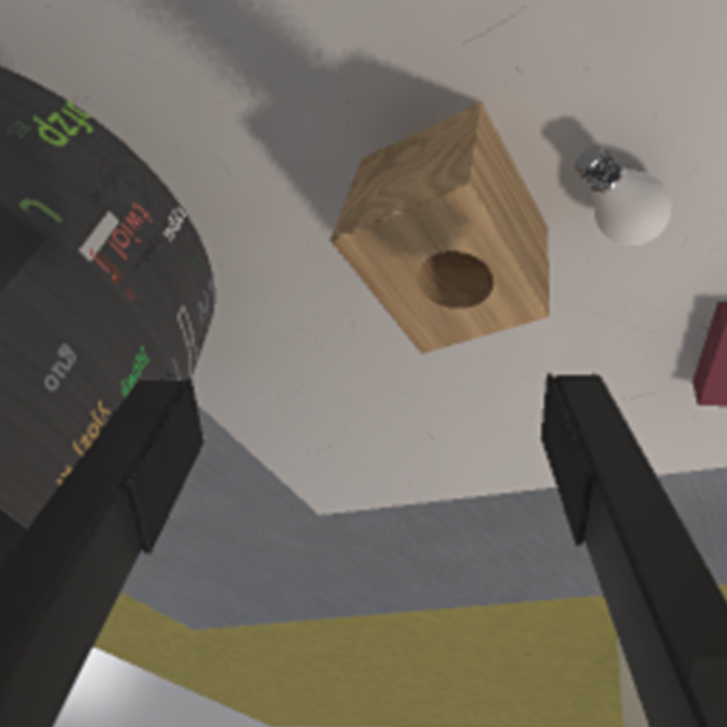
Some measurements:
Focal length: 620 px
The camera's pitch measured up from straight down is 51 deg.
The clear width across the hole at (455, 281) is 1.0 in.
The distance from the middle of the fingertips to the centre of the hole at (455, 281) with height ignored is 0.7 in.
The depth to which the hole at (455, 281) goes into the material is 0.9 in.
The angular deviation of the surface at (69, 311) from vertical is 4 deg.
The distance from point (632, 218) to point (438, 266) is 2.7 in.
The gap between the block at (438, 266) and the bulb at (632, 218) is 0.8 in.
